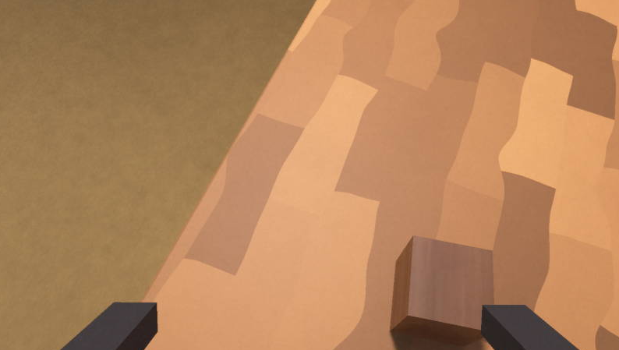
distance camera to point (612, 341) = 10.2in
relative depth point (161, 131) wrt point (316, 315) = 47.3in
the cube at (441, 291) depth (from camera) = 8.8in
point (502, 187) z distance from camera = 12.1in
